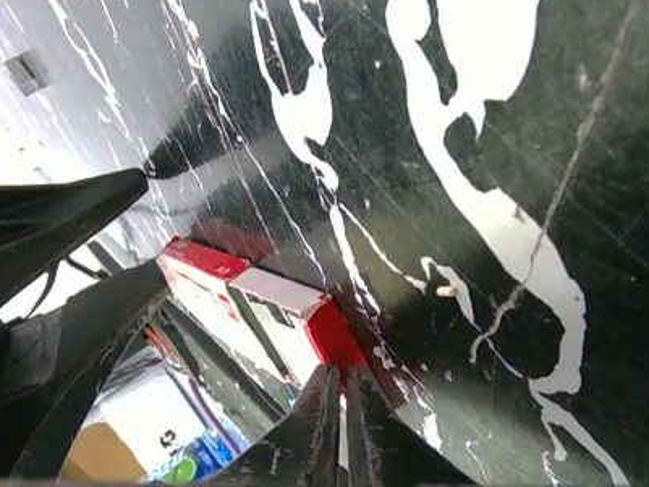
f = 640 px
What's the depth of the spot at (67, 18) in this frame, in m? Approximately 0.203 metres.
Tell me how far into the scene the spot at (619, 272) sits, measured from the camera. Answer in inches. Approximately 2.6 inches.
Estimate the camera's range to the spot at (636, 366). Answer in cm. Approximately 7.2 centimetres.
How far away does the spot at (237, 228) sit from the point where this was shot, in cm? Approximately 18.2 centimetres.
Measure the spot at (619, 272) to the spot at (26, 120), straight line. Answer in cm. Approximately 49.4 centimetres.
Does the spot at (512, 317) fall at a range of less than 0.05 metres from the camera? Nope.
